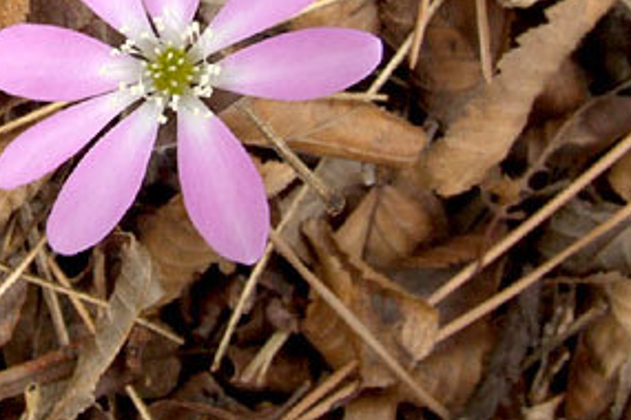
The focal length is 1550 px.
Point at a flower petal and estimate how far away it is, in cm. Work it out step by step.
Pixel: (302, 63)
Edges: (215, 78), (381, 49)
Span in pixels = √((381 - 215)² + (78 - 49)²) = 169 px
Physical span ≈ 1.2 cm
Depth = focal length × physical span / span in pixels = 1550 × 1.2 / 169 = 11.0 cm
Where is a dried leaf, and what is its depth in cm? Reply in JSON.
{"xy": [512, 93], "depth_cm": 12.7}
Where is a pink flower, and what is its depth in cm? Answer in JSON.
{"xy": [164, 67], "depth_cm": 11.2}
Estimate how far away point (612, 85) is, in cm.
13.2
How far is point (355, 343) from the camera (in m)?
0.127
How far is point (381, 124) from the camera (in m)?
0.124
